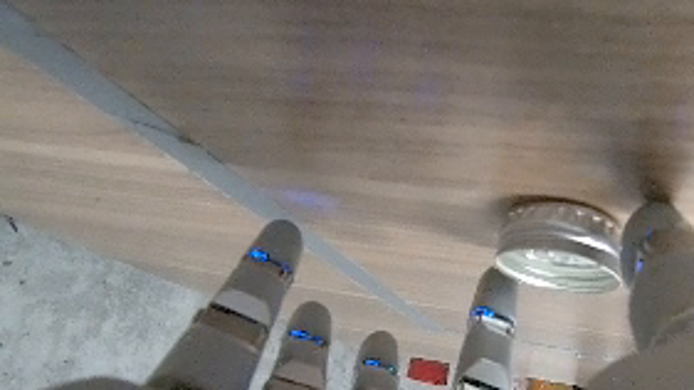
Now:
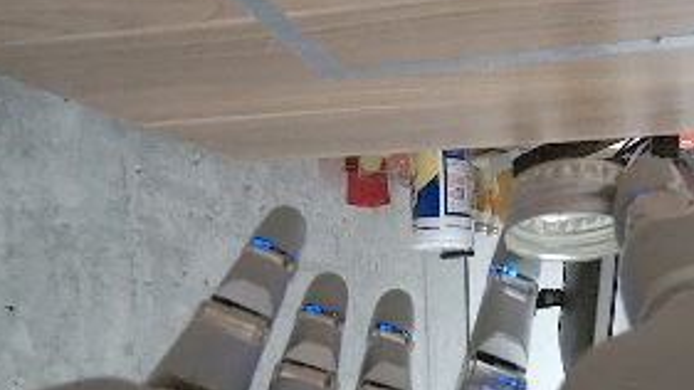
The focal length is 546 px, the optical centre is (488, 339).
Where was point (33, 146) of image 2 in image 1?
[151, 328]
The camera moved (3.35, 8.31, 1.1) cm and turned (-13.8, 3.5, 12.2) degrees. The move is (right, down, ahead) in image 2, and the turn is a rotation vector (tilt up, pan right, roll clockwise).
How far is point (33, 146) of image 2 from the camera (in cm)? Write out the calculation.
Match in image 1: (151, 328)
Lens distortion: small, but non-square pixels can throw off triangulation
Estimated depth ≈ 41.4 cm
